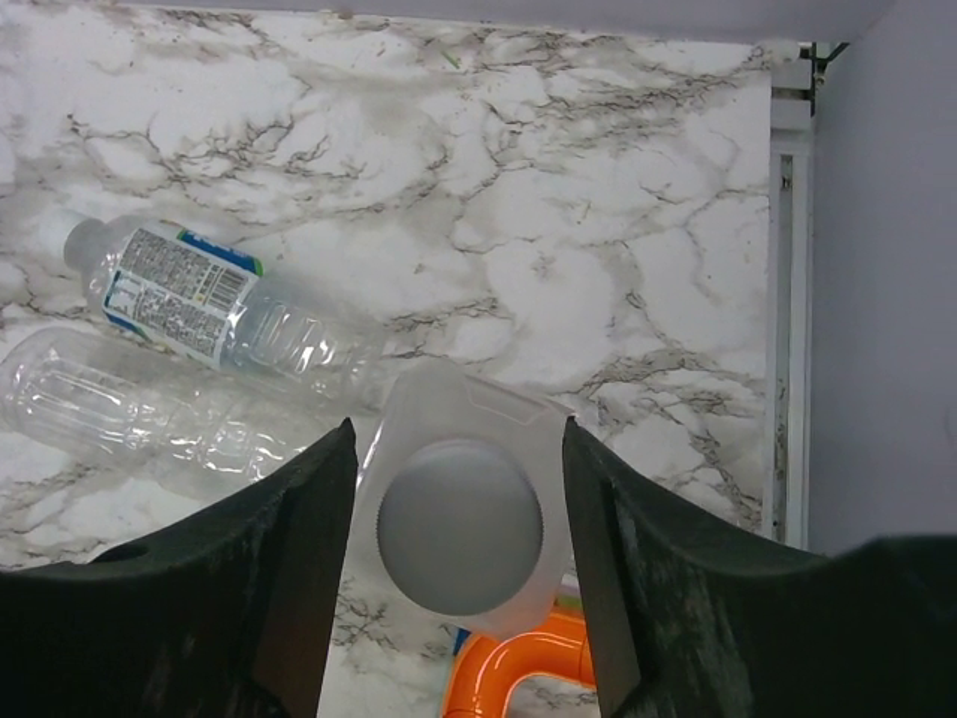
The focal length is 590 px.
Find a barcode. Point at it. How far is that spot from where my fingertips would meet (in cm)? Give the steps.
Where the fingertips would meet: at (458, 440), depth ≈ 14.9 cm
Barcode: at (231, 283), depth ≈ 30.7 cm
Forward = object depth − fingertip depth = 30.7 − 14.9 = 15.8 cm
Right of the fingertips ≈ -12.6 cm
Down from the fingertips ≈ -6.1 cm
Straight-line distance = √(forward² + right² + down²) = √(15.8² + (-12.6)² + (-6.1)²) = 21.1 cm
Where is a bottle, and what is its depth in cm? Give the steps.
Pixel: (198, 298)
Edge pixels: (67, 243), (374, 371)
Size in the image = √((374 − 67)² + (371 − 243)²) = 333 px
Real size ≈ 18.5 cm
Distance from the camera = focal length × real size ÷ size in the image = 590 × 18.5 ÷ 333 = 32.8 cm
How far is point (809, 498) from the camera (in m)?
0.38
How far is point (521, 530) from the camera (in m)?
0.12
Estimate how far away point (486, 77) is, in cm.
38.5
